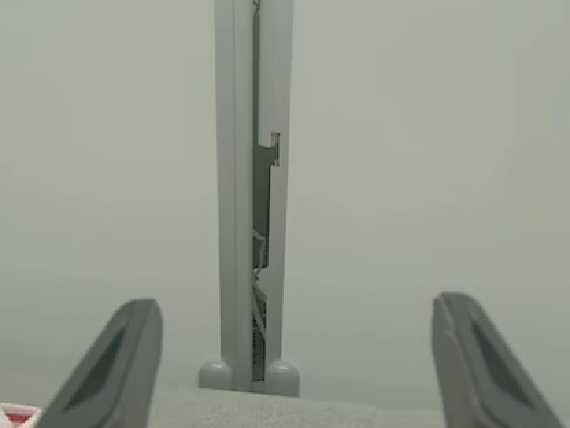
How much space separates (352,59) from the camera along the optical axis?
26.44 inches

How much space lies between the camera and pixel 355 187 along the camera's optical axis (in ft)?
2.331

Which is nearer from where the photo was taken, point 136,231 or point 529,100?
point 529,100

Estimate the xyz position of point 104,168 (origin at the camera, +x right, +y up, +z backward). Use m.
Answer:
(-0.193, 0.048, -0.726)

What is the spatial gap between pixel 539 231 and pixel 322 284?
23.3cm

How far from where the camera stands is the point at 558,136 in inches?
26.15

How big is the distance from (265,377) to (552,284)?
0.336 metres

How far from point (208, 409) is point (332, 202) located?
0.320 meters

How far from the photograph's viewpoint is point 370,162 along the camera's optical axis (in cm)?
70.0

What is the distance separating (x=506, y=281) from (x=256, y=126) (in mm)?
308

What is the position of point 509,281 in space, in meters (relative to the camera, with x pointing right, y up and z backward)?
(0.234, -0.072, -0.716)

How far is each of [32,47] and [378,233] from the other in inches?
16.07

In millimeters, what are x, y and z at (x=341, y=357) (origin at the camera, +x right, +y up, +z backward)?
(63, -163, -773)

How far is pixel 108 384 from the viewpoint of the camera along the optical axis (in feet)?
0.291

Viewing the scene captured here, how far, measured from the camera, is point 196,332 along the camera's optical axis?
0.777m

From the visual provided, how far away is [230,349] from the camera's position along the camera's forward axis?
78.1 centimetres

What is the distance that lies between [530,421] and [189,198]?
66.2 centimetres

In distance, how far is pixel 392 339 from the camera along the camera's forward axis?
2.484ft

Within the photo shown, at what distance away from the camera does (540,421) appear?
80 millimetres
